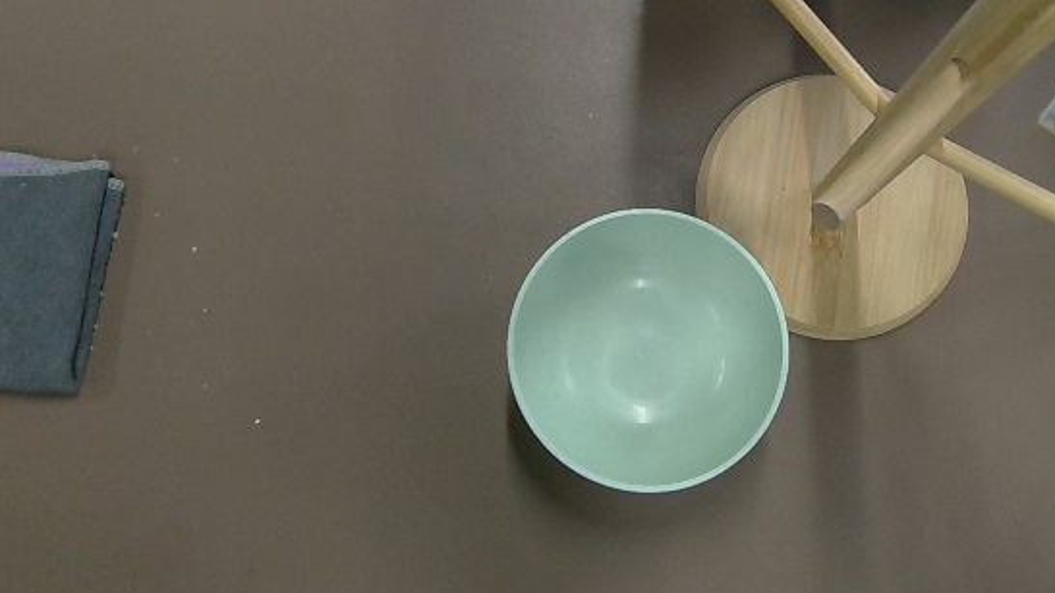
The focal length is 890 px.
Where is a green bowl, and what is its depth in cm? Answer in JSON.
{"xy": [646, 337], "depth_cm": 47.4}
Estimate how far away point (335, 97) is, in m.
0.52
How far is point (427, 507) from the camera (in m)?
0.46
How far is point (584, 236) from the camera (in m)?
0.45
